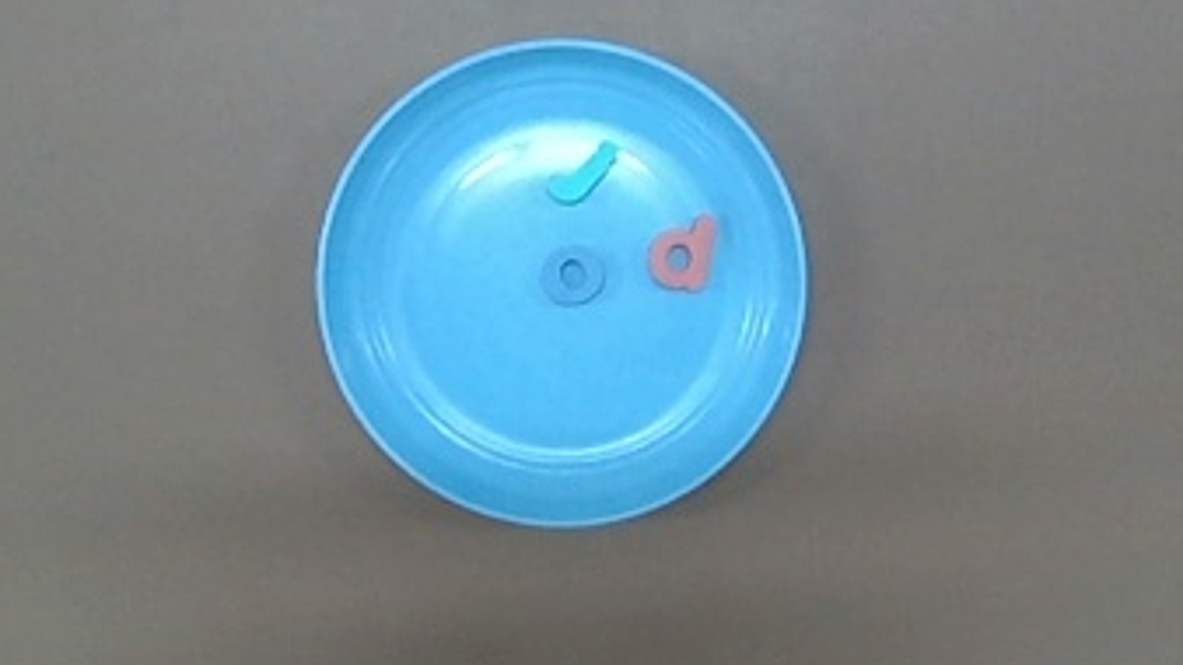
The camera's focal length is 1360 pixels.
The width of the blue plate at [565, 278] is 19.7cm.
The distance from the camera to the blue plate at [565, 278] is 56.4cm.
